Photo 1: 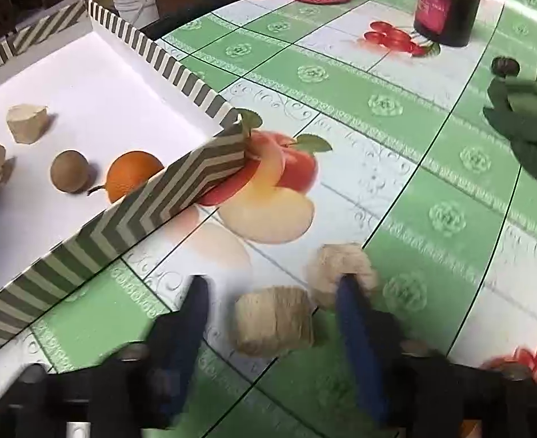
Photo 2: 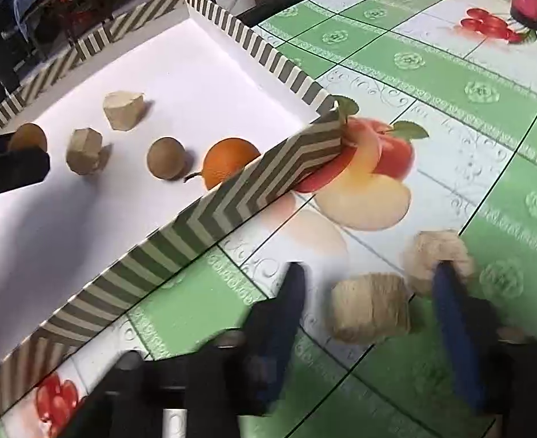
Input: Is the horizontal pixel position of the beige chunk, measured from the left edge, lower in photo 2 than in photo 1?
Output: no
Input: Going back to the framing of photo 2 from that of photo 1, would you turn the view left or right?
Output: left
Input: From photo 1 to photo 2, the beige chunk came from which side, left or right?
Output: left
